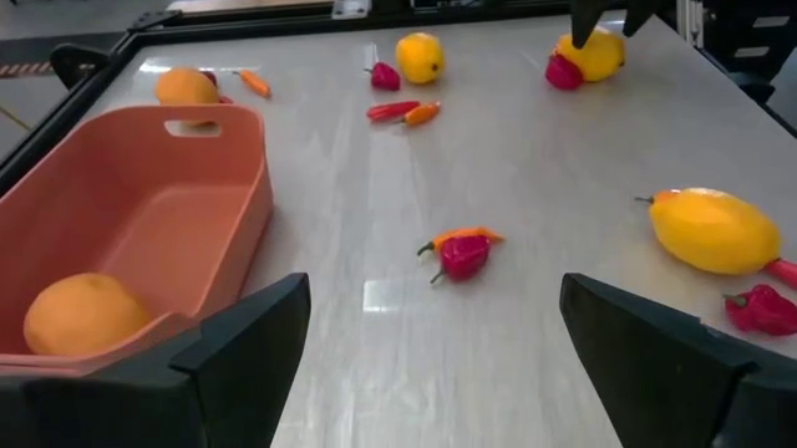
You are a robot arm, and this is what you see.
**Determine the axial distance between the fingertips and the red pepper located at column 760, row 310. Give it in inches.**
4.0 inches

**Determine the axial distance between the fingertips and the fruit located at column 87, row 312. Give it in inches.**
3.6 inches

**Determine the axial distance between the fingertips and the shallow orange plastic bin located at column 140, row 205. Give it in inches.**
9.1 inches

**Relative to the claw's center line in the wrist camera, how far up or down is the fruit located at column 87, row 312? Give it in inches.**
2.5 inches down

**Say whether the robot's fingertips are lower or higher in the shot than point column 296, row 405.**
higher

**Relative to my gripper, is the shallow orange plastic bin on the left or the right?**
left

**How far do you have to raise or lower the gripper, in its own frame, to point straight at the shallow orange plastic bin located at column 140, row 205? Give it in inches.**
1.7 inches down

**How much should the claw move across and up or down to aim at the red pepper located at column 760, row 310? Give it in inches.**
7.6 inches right / 2.6 inches down

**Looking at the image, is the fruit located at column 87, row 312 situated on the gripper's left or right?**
left

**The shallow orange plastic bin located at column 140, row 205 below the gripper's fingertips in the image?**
no

